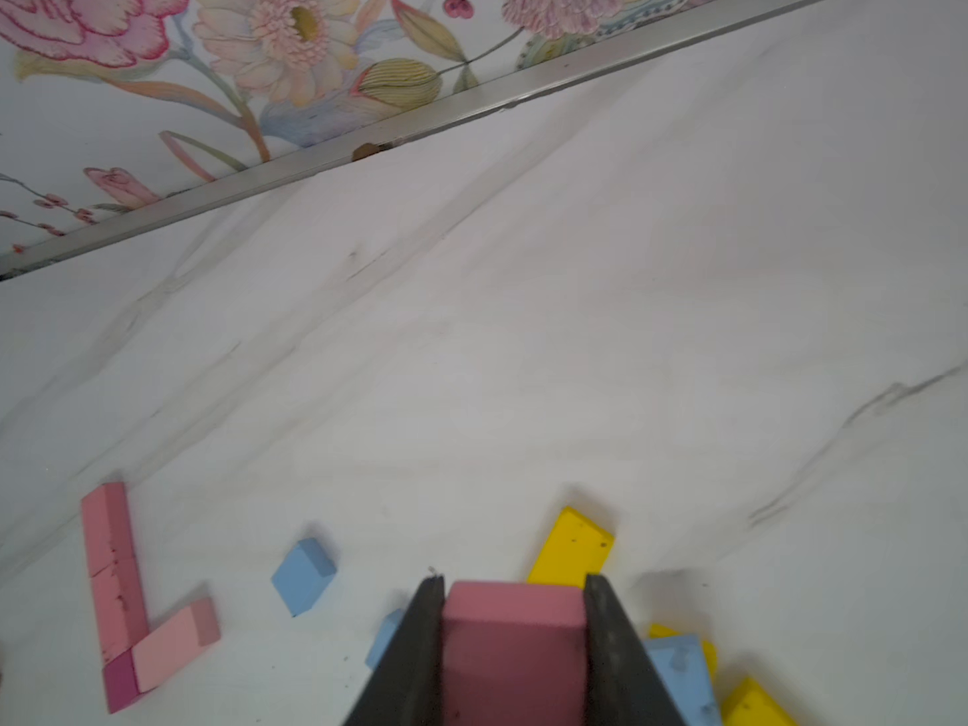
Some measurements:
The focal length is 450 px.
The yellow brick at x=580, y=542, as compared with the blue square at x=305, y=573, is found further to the right in the image.
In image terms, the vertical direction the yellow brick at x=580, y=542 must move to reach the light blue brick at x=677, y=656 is down.
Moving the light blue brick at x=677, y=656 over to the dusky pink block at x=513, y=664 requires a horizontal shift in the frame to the left.
